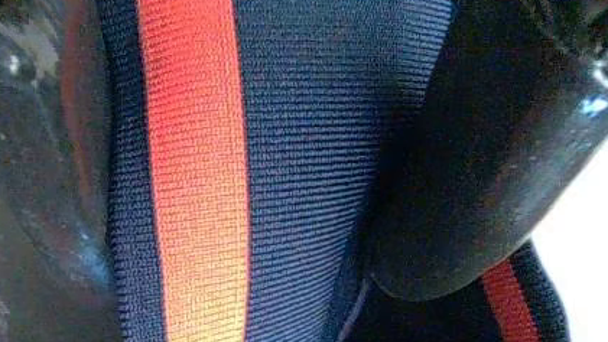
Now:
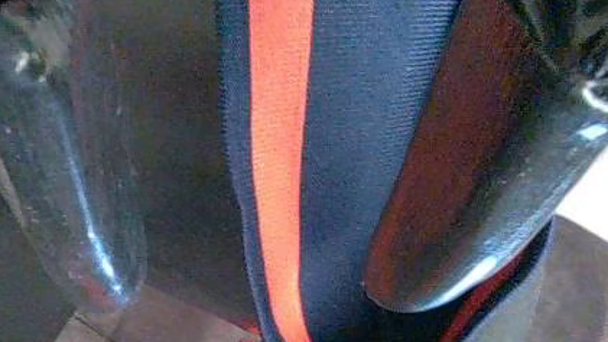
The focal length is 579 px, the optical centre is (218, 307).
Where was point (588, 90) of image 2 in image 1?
on the gripper
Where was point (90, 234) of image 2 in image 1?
on the gripper
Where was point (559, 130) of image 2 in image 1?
on the gripper
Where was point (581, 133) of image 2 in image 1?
on the gripper
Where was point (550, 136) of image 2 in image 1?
on the gripper
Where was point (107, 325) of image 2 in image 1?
out of view
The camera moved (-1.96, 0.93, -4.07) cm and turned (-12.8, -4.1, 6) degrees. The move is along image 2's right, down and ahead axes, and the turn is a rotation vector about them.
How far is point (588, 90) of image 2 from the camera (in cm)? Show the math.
In image 1: it moves with the camera, so can't triangulate
Depth ~ 5.8 cm
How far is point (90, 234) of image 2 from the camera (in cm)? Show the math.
In image 1: it moves with the camera, so can't triangulate
Depth ~ 7.5 cm
